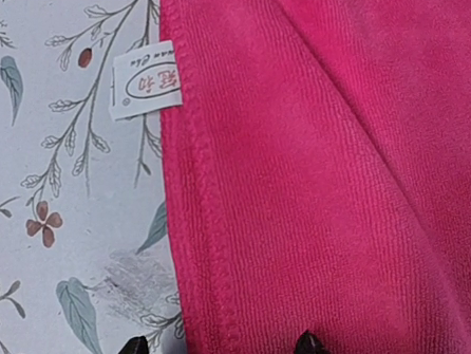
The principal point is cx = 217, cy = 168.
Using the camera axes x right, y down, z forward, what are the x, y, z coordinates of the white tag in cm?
(-2.4, -2.9, 11.8)
